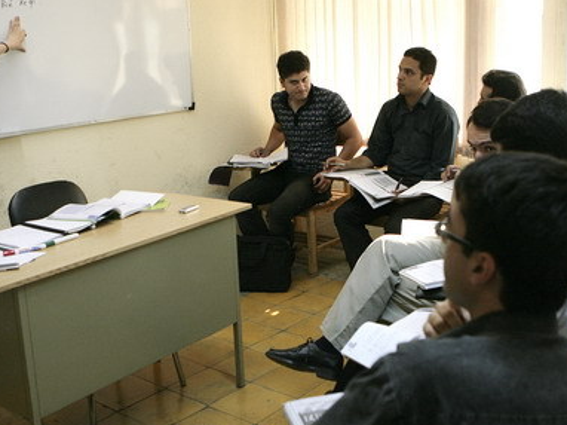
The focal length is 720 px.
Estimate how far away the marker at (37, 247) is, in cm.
255.1
